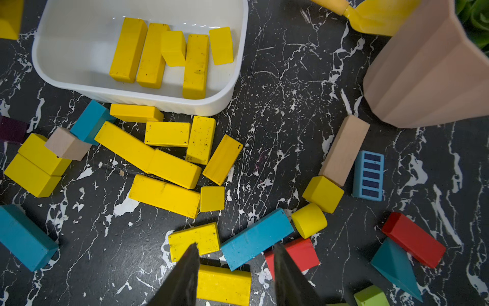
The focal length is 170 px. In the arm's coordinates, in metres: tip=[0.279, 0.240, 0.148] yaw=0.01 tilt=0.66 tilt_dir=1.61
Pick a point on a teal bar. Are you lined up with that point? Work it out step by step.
Teal bar: at (256, 238)
Going straight down, the gripper lands at: (240, 217)
Gap right in the picture ~ 0.021 m
Gap up in the picture ~ -0.020 m
Picture right, in the arm's axes = (cos(yaw), sin(yaw)) = (cos(0.01), sin(0.01)) = (1.000, 0.010)
Picture up, in the arm's axes = (-sin(yaw), cos(yaw)) = (-0.010, 1.000)
Move = gap right * picture right + gap up * picture up = 0.021 * (1.000, 0.010) + (-0.020) * (-0.010, 1.000) = (0.021, -0.020) m
New position = tip + move = (0.279, 0.240) + (0.021, -0.020) = (0.300, 0.220) m
Distance to move = sqrt(0.021**2 + (-0.020)**2) = 0.029 m
Lined up (within 0.02 m)? 0.029 >= 0.02, so no
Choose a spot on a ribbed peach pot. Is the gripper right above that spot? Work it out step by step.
Ribbed peach pot: at (423, 79)
Going straight down, the gripper lands at: (240, 217)
Gap right in the picture ~ 0.176 m
Gap up in the picture ~ 0.132 m
Picture right, in the arm's axes = (cos(yaw), sin(yaw)) = (cos(0.01), sin(0.01)) = (1.000, 0.010)
Picture up, in the arm's axes = (-sin(yaw), cos(yaw)) = (-0.010, 1.000)
Move = gap right * picture right + gap up * picture up = 0.176 * (1.000, 0.010) + 0.132 * (-0.010, 1.000) = (0.175, 0.134) m
New position = tip + move = (0.279, 0.240) + (0.175, 0.134) = (0.454, 0.374) m
Distance to move = sqrt(0.175**2 + 0.134**2) = 0.220 m
Lined up (within 0.02 m)? 0.220 >= 0.02, so no
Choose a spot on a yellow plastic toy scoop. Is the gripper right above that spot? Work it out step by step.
Yellow plastic toy scoop: at (370, 16)
Going straight down, the gripper lands at: (240, 217)
Gap right in the picture ~ 0.198 m
Gap up in the picture ~ 0.280 m
Picture right, in the arm's axes = (cos(yaw), sin(yaw)) = (cos(0.01), sin(0.01)) = (1.000, 0.010)
Picture up, in the arm's axes = (-sin(yaw), cos(yaw)) = (-0.010, 1.000)
Move = gap right * picture right + gap up * picture up = 0.198 * (1.000, 0.010) + 0.280 * (-0.010, 1.000) = (0.195, 0.282) m
New position = tip + move = (0.279, 0.240) + (0.195, 0.282) = (0.474, 0.522) m
Distance to move = sqrt(0.195**2 + 0.282**2) = 0.343 m
Lined up (within 0.02 m)? 0.343 >= 0.02, so no
